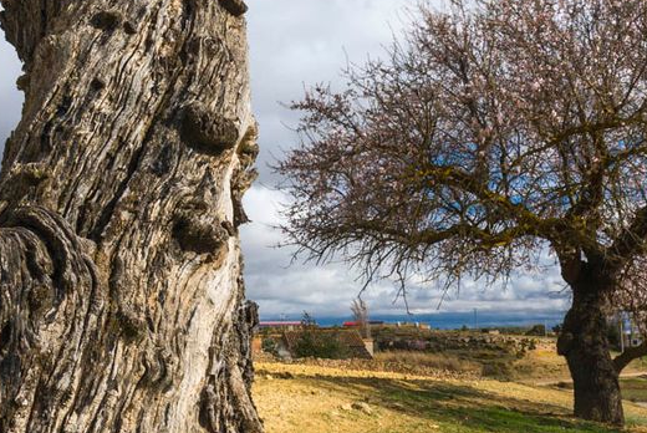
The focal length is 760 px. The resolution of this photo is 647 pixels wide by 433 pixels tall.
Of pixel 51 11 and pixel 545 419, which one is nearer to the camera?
pixel 51 11

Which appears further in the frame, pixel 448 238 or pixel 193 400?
pixel 448 238

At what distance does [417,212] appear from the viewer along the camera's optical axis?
1380cm

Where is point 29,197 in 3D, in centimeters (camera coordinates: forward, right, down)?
(318, -119, -8)

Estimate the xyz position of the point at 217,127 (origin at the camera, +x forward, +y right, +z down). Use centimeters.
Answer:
(351, -48, -41)

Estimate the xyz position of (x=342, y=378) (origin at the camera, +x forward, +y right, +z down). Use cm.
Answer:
(1575, 41, 334)

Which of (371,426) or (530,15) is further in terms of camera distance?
(530,15)

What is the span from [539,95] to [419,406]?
19.9ft

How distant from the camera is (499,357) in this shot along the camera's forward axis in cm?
3128

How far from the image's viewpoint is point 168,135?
3.57 m

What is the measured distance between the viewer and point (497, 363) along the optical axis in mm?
30614

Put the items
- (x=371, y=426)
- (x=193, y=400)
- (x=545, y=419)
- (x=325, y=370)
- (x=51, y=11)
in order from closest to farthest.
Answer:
(x=193, y=400)
(x=51, y=11)
(x=371, y=426)
(x=545, y=419)
(x=325, y=370)

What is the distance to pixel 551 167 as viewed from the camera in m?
13.8

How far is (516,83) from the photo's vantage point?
13796 mm

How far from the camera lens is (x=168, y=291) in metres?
3.20

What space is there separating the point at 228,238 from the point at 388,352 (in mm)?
26704

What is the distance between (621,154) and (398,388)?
6.46 metres

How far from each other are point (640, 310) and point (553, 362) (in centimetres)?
1907

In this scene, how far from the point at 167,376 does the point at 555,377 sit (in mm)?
31842

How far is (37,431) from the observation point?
101 inches

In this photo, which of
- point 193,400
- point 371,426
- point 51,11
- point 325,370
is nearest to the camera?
point 193,400

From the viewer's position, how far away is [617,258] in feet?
43.3

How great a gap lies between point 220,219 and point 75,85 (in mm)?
930
